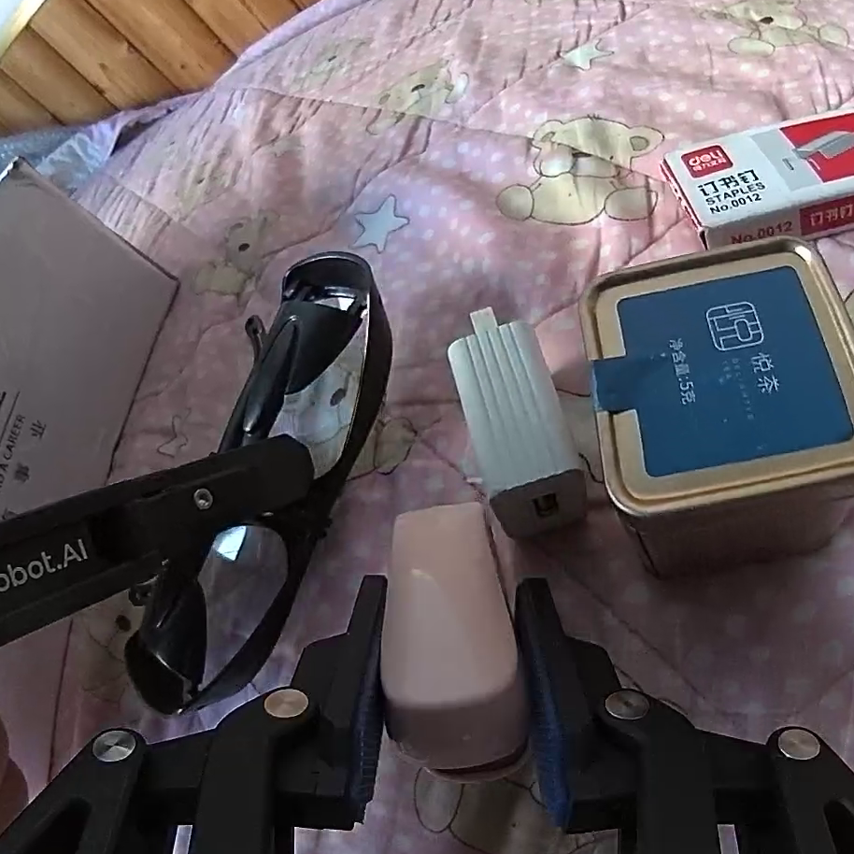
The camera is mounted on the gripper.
[request] With image rows numbered from the top starting at zero, is the row number of the red-and-white pack smaller than that of the white charger?
[reply] Yes
[request] Slicing the image top to bottom at a point between the white charger and the red-and-white pack, would the red-and-white pack be in the right or left half?
[reply] Right
[request] Approaching the white charger to sweep it apart from the red-and-white pack: come at it from the left or right, in camera terms?
[reply] Right
[request] Would turning the camera to the left make the box at (738, 413) drift toward the edge of the frame?
[reply] Yes
